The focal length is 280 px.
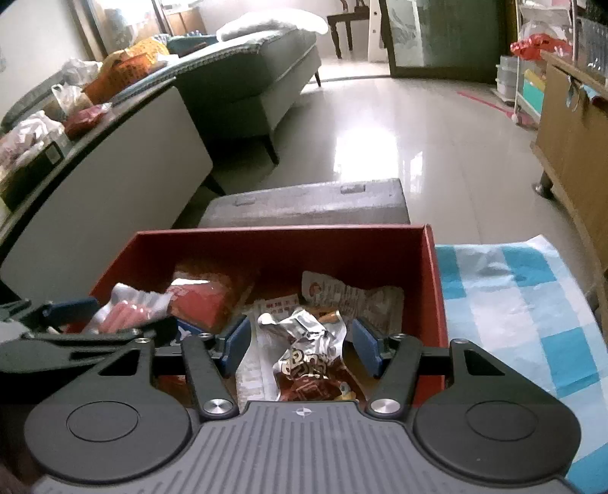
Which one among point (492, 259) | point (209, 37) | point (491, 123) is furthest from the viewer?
point (209, 37)

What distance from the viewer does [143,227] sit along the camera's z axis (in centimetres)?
54.1

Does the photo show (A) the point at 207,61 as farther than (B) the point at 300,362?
Yes

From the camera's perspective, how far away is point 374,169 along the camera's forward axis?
784 mm

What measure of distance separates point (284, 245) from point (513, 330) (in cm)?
20.2

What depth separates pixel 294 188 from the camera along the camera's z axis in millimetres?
375

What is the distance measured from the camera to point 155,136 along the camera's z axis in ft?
1.765

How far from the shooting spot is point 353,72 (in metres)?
1.528

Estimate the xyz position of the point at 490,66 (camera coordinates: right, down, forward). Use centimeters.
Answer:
(108.2, -110.0, 109.1)

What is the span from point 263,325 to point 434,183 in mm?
669

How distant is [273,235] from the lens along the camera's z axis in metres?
0.222

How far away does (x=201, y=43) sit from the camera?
1201mm

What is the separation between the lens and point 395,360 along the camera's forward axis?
0.255 feet

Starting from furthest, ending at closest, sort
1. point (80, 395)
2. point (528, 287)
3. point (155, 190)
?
point (155, 190)
point (528, 287)
point (80, 395)

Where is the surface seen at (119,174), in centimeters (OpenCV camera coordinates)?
(-36.6, -16.1, 46.1)

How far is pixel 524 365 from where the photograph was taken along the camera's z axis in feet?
0.500

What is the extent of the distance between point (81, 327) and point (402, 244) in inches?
10.90

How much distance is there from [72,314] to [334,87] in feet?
5.300

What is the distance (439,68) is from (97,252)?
69.47 inches

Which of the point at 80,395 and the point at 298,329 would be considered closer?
the point at 80,395

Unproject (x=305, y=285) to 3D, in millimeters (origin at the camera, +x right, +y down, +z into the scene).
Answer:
(2, 24, 230)

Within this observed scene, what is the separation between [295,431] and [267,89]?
0.853 metres

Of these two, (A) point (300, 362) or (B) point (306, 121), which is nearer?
(A) point (300, 362)
